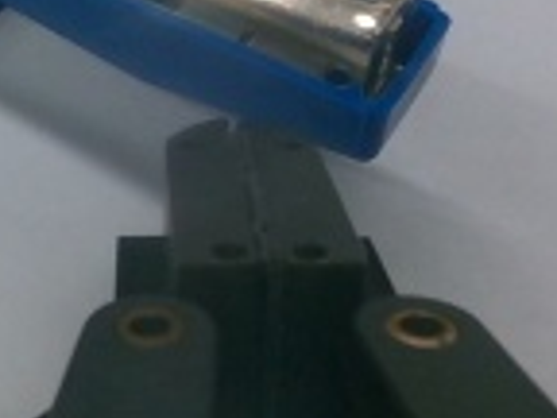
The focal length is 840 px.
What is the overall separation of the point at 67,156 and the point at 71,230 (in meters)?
0.015

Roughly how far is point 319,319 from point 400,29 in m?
0.053

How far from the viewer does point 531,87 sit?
0.163m

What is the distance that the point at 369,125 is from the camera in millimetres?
113

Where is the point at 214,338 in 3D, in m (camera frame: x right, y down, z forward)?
(-0.005, 0.010, 0.067)

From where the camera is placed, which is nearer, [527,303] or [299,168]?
[299,168]

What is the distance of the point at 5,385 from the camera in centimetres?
12.0

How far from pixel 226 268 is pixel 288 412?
14 mm

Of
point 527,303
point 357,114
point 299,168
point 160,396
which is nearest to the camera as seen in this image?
point 160,396

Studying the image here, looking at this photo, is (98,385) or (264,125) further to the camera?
(264,125)

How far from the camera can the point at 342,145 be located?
4.68 inches

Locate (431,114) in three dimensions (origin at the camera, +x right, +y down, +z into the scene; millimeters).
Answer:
(27, -17, 157)

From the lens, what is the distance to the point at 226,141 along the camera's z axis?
0.352ft

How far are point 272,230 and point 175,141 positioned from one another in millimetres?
25

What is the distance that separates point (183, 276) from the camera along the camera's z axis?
0.074 metres

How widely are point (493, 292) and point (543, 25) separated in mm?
63

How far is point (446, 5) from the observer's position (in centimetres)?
17.3

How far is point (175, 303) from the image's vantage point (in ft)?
0.235

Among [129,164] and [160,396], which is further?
[129,164]

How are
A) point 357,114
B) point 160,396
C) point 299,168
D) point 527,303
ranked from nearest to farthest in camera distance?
point 160,396 → point 299,168 → point 357,114 → point 527,303

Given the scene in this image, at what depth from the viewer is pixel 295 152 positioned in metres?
0.106

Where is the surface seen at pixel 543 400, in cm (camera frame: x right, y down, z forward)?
(1.8, 1.3, 6.4)

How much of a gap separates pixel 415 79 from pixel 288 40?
0.018 meters
